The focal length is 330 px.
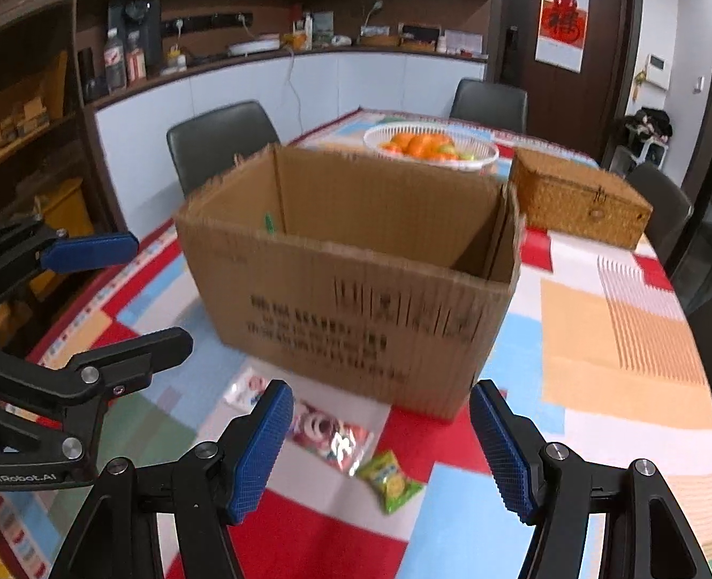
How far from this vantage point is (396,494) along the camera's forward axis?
7.64 inches

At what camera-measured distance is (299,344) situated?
0.24 m

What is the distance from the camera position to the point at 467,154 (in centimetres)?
58.9

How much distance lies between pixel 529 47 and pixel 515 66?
7.07 inches

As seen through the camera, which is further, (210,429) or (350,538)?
(210,429)

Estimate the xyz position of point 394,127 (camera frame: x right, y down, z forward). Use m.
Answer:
(0.077, -0.346, 0.642)

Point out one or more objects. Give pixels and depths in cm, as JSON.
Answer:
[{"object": "bench", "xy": [618, 355], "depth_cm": 27.8}, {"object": "small green packet", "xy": [390, 481], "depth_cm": 19.8}, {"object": "long pink packet", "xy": [318, 430], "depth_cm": 23.3}]

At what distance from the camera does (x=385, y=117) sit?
1.01m

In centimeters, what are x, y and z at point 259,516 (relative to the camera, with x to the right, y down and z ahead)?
(-7.3, 16.2, 19.0)

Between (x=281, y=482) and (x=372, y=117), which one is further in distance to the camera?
(x=372, y=117)

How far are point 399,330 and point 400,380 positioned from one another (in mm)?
54

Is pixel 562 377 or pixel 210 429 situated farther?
pixel 562 377

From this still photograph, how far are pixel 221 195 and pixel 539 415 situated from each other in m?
0.33

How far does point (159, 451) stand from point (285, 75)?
161.6 centimetres

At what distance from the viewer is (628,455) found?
0.636 ft

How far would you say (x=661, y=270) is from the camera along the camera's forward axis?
38.9 cm

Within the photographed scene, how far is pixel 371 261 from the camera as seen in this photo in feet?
0.53

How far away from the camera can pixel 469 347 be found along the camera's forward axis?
174 mm
